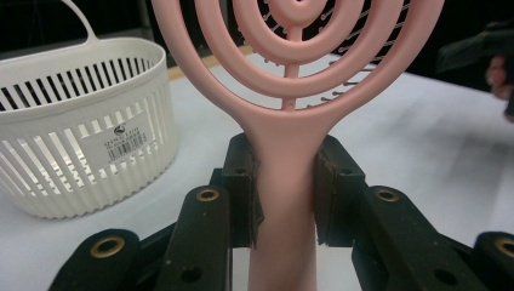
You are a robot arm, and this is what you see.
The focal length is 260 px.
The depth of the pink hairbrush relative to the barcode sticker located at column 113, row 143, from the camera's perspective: closer.
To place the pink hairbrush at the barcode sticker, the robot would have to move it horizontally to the left in the image.
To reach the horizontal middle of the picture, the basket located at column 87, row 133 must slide right.
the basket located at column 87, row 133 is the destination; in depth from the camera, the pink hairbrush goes farther
